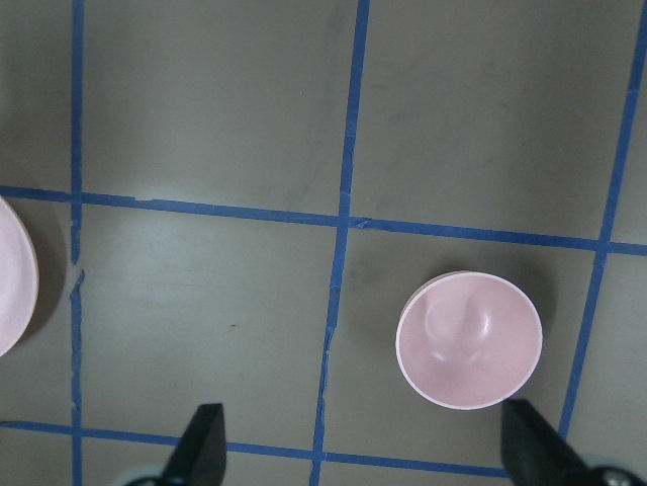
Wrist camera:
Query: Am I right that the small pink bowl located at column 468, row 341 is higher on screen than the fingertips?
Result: Yes
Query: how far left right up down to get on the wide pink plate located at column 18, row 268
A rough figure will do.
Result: 301 mm left, 6 mm up
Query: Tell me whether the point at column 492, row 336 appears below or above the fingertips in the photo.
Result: Above
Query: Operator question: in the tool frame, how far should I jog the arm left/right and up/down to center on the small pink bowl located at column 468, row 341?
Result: 120 mm right, 63 mm down
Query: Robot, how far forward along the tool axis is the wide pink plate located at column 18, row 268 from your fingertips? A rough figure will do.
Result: About 275 mm
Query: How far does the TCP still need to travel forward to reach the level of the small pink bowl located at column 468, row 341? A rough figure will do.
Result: About 279 mm
